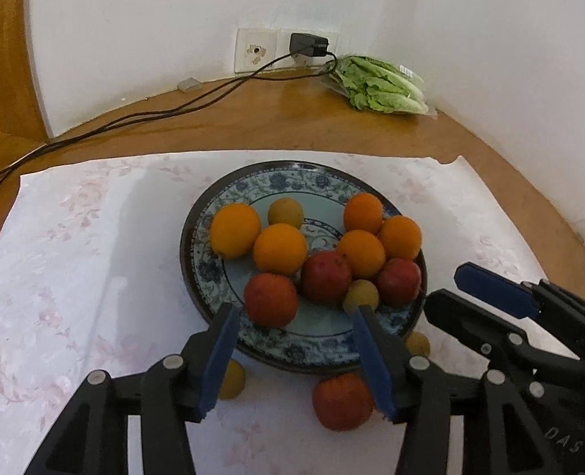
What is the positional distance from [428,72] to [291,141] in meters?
0.495

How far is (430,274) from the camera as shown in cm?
20.8

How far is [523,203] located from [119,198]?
1.963ft

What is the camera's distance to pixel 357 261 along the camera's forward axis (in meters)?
0.168

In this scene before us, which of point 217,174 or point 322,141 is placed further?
point 322,141

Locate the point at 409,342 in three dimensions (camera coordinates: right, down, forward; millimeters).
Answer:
(72, 64, 146)

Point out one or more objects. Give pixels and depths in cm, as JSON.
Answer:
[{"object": "apple", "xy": [340, 401], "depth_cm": 11.4}, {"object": "white floral cloth", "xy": [62, 274], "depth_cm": 14.5}, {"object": "wooden desk", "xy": [261, 124], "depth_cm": 32.2}, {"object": "blue patterned plate", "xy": [212, 274], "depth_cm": 16.4}]

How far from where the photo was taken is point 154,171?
0.226 metres

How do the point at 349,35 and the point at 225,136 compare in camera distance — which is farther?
the point at 349,35

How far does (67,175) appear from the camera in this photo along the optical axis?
20.2 cm

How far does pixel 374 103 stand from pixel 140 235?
413 mm

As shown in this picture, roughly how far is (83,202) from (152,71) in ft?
0.849

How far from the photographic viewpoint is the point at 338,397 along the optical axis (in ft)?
0.380

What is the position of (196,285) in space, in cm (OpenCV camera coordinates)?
(-5.6, 2.8, 15.0)

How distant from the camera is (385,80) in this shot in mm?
411

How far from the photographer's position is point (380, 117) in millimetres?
409

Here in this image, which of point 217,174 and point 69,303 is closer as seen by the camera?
point 69,303

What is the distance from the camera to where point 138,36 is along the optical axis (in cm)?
25.7
